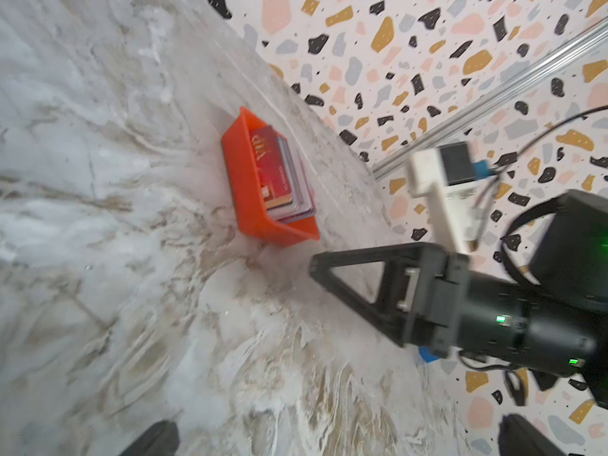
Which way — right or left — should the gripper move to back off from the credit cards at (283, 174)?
right

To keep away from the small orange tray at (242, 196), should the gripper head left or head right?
right

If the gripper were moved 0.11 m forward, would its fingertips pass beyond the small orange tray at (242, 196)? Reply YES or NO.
NO.

